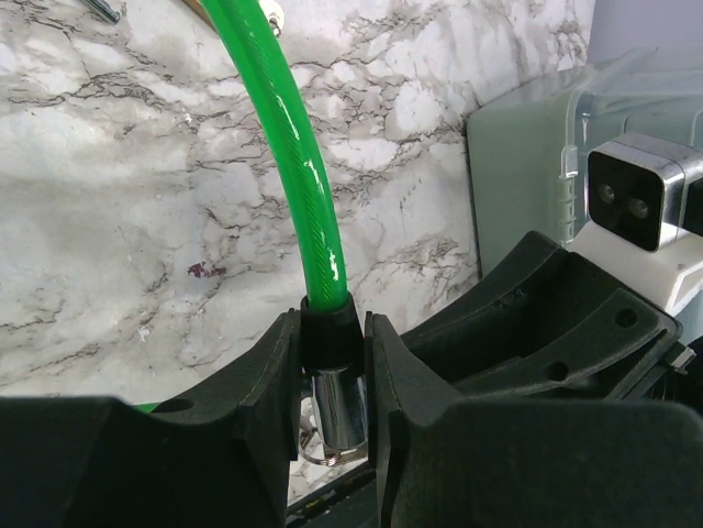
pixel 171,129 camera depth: 0.24 m
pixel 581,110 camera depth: 0.34 m
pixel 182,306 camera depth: 0.26 m
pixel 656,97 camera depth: 0.32 m
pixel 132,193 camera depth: 0.23 m
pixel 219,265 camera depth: 0.27 m
